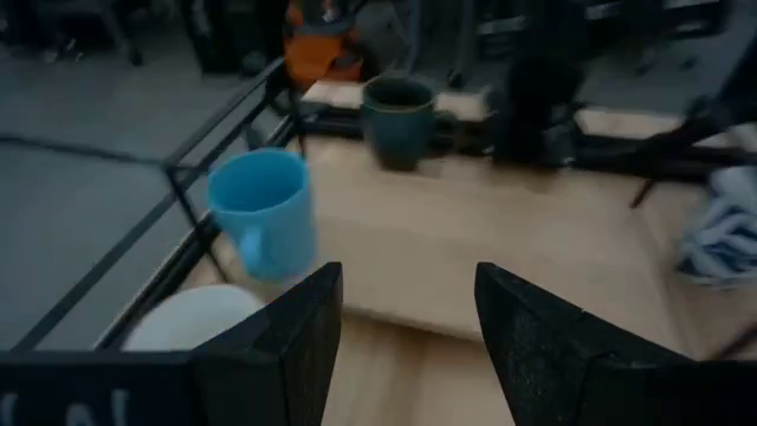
- Between the teal mug seen at 403,152 and the light blue mug seen at 258,188, which is nearer the lens?
(A) the teal mug
(B) the light blue mug
- (B)
- How wide does the hand have to open to take the light blue mug seen at 258,188?
(A) 78 mm
(B) 40 mm
- (A)
- Measure the light blue mug seen at 258,188 for me, longest side.
(A) 119 mm
(B) 254 mm
- (A)
